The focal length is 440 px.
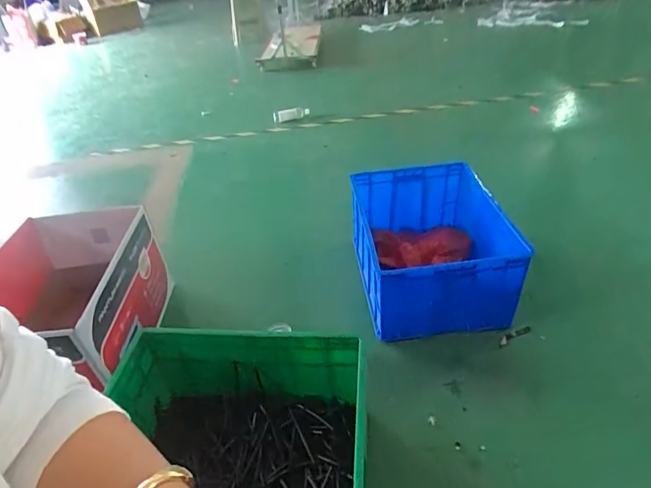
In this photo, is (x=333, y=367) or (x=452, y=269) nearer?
(x=333, y=367)

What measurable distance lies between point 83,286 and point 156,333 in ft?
2.35

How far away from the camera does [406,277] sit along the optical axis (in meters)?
1.28

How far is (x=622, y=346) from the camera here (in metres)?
1.09

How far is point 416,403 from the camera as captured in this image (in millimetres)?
1141

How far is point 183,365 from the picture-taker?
1085 millimetres

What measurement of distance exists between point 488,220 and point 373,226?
0.41 meters

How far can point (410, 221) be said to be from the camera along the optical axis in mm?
1625

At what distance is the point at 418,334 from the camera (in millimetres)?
1293

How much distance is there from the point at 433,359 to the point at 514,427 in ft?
0.86

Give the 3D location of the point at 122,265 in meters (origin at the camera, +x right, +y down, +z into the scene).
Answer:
(-0.618, 0.065, 1.307)

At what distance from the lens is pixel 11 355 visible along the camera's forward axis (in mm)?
278

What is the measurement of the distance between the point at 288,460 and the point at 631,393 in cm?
78.3

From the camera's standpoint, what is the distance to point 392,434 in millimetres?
1091

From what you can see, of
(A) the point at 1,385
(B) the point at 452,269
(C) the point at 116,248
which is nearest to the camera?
(A) the point at 1,385

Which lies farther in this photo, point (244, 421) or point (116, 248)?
point (116, 248)

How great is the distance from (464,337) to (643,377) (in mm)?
411

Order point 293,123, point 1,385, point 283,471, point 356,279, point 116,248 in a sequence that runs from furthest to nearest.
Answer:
1. point 293,123
2. point 356,279
3. point 116,248
4. point 283,471
5. point 1,385

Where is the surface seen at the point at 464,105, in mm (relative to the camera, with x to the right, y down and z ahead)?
(761, -759, 2442)

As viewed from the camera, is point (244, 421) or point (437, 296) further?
point (437, 296)

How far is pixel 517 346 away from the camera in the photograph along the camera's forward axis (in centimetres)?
123.4

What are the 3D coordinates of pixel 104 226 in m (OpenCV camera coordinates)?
(-0.765, -0.061, 1.485)

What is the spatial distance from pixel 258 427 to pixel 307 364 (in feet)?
0.60
